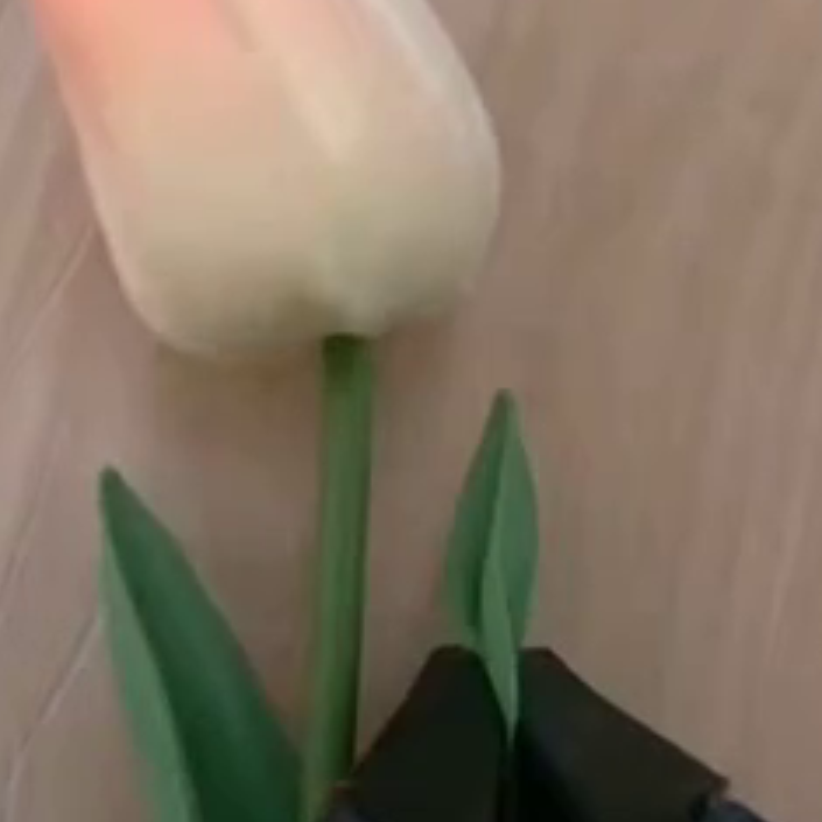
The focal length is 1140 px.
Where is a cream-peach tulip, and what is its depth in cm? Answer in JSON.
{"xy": [267, 82], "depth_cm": 9.1}
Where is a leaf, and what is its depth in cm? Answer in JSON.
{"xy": [218, 771], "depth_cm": 9.5}
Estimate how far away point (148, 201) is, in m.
0.09
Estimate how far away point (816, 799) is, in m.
0.10
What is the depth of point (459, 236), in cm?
9.7
